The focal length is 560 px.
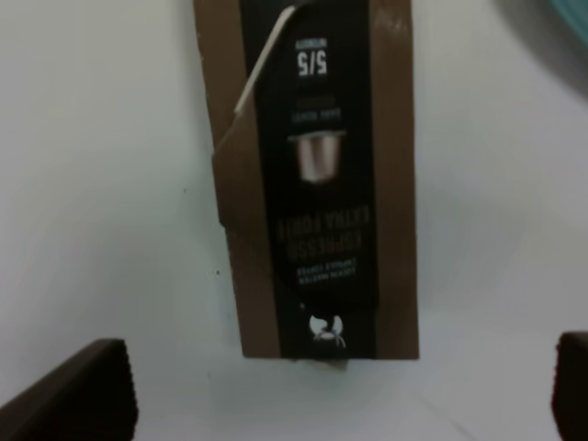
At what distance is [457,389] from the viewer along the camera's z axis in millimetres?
211

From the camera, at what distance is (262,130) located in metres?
0.163

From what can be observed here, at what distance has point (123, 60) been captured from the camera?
0.185m

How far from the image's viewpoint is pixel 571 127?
0.612 ft

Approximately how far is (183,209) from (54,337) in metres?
0.076

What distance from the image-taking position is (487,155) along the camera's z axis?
191mm

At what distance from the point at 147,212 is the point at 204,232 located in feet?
0.070

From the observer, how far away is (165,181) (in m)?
0.197

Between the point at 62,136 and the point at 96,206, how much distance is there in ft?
0.087

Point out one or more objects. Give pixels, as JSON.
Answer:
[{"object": "box", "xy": [318, 184]}]

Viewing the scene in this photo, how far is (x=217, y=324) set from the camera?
0.688 ft

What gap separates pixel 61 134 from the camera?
0.196m

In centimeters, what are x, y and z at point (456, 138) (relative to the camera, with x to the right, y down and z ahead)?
(5.5, -2.7, 19.1)

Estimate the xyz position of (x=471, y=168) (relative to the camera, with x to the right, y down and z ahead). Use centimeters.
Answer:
(6.1, -1.7, 19.3)

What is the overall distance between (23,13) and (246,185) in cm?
9.7
